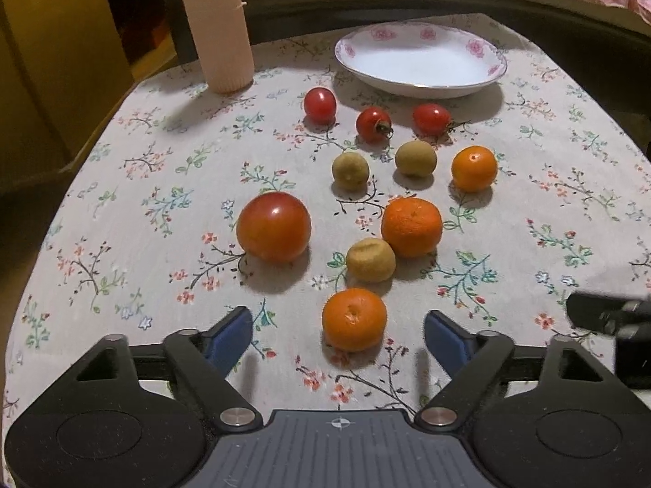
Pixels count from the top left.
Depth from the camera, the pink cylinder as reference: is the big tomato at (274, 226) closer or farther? closer
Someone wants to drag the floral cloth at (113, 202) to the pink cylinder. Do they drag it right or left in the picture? right
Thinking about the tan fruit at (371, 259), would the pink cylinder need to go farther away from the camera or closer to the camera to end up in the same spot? closer
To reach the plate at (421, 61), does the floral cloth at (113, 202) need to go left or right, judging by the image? right
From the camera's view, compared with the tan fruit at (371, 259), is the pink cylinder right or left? left
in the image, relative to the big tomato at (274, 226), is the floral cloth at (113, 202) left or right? left
